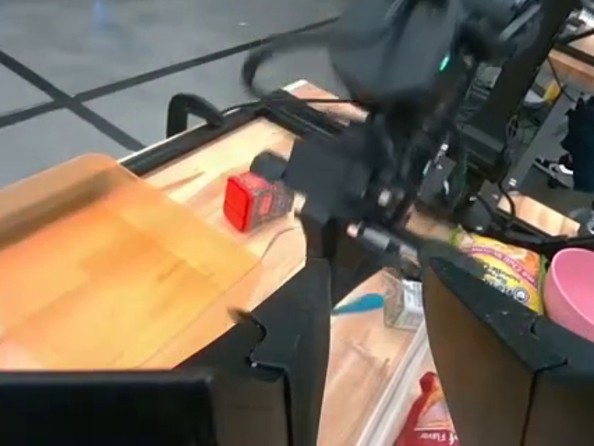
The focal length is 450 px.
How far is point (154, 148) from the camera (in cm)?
63.6
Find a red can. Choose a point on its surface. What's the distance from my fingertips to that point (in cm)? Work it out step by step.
Where the fingertips would meet: at (383, 278), depth ≈ 11.0 cm
Red can: at (258, 201), depth ≈ 56.0 cm
Forward = object depth − fingertip depth = 56.0 − 11.0 = 45.0 cm
Right of the fingertips ≈ -11.3 cm
Down from the fingertips ≈ -1.7 cm
Straight-line distance = √(forward² + right² + down²) = √(45.0² + (-11.3)² + (-1.7)²) = 46.4 cm
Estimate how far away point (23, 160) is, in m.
1.79
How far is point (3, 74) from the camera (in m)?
2.20
